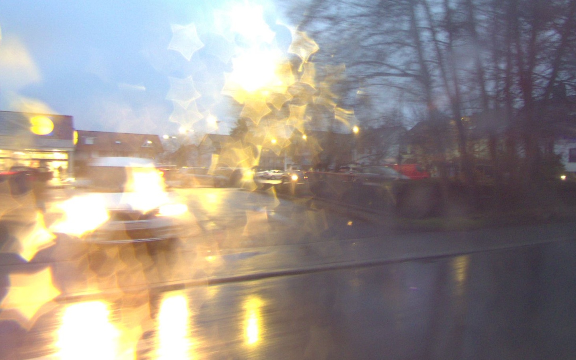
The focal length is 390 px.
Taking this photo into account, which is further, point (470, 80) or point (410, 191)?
point (410, 191)

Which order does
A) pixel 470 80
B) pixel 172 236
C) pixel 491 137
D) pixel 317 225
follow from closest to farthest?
pixel 172 236 → pixel 470 80 → pixel 317 225 → pixel 491 137

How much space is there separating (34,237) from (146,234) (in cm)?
269

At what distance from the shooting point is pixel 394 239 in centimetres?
848

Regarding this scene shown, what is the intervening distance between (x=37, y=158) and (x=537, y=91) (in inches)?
2000

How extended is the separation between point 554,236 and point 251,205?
8916 mm

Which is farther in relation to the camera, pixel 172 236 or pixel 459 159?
pixel 459 159

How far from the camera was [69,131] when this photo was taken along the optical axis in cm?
4149

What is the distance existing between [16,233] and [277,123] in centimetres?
1075

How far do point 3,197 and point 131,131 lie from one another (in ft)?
17.1

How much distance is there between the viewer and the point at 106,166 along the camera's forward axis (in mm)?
8655

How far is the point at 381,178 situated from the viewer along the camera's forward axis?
10805 millimetres

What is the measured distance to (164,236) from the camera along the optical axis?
747 centimetres

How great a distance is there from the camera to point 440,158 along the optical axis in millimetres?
13663

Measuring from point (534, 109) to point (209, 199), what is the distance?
1261 centimetres

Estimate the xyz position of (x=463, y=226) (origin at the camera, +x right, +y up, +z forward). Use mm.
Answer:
(4628, -1180, 9968)

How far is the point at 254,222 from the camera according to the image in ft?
34.0

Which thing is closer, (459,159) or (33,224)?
(33,224)

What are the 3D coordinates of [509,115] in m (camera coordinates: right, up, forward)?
(8.50, 2.38, 14.29)

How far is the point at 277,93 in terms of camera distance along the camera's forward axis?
1594 centimetres

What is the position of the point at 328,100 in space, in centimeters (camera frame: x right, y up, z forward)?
(130, 243, 1230)

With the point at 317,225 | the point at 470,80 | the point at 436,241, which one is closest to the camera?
the point at 436,241

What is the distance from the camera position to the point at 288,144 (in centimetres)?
1762
